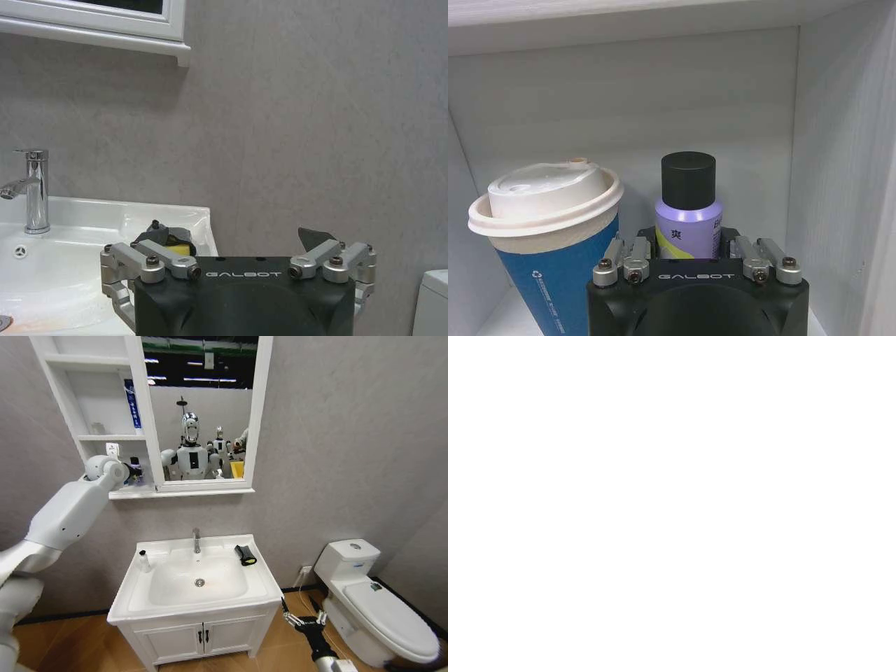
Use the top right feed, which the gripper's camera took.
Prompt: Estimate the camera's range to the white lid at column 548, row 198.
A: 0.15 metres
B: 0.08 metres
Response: A

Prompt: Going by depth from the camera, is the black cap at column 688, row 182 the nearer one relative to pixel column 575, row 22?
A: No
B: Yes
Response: A

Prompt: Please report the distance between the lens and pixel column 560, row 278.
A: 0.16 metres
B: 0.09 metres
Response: A

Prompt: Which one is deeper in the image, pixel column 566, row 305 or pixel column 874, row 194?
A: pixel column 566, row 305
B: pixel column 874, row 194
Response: A

